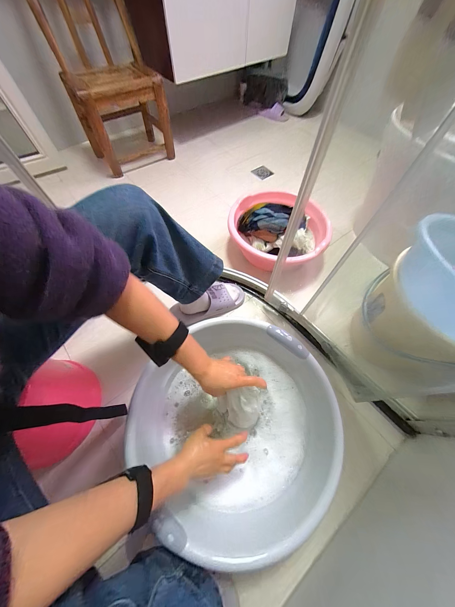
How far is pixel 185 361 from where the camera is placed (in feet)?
1.12

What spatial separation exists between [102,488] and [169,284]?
37.9cm

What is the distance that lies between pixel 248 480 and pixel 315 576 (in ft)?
0.81

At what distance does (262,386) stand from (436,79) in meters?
0.49

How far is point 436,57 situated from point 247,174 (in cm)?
112.1

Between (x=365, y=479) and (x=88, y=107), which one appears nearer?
(x=365, y=479)

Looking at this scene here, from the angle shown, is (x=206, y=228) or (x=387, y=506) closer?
(x=387, y=506)

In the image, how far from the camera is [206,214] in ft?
4.15

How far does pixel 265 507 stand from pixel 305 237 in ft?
2.51

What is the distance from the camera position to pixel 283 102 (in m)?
1.55

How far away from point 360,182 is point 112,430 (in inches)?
48.65

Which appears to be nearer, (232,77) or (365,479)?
(365,479)

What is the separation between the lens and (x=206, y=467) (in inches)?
14.85

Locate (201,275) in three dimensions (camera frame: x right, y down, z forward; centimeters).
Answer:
(-7.1, -7.7, 58.0)

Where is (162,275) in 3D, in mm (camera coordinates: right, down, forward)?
(-146, -62, 473)

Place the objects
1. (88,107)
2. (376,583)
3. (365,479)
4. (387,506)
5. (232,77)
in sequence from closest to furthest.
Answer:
(376,583) → (387,506) → (365,479) → (88,107) → (232,77)

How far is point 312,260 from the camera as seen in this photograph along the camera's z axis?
0.83 m

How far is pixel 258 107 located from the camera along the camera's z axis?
1.62 metres

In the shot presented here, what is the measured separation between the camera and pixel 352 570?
0.43 meters

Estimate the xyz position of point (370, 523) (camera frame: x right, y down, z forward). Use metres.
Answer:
(0.324, 0.501, 0.476)

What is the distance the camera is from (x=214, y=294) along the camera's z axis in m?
0.70

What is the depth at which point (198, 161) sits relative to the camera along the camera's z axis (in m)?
1.25

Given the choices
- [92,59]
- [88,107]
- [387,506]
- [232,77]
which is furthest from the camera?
[232,77]
